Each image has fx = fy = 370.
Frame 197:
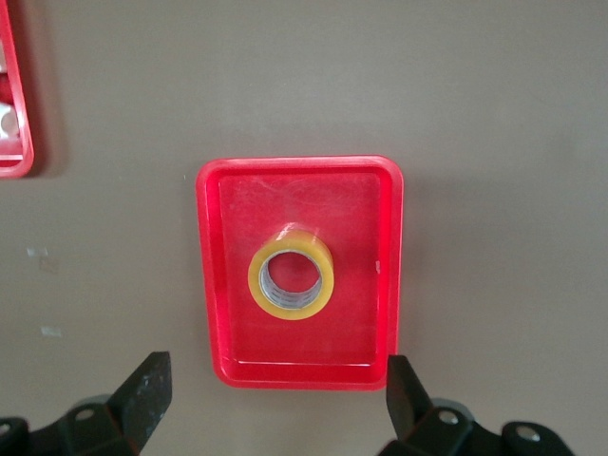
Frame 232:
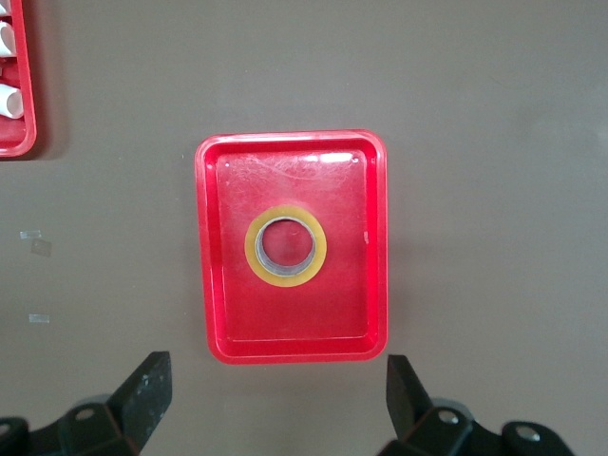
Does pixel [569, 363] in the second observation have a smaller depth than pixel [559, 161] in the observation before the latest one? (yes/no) no
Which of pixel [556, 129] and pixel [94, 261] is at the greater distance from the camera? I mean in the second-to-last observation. pixel [94, 261]
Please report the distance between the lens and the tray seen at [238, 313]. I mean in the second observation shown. approx. 0.561 m
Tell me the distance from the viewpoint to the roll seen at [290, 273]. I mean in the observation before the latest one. approx. 0.524 m
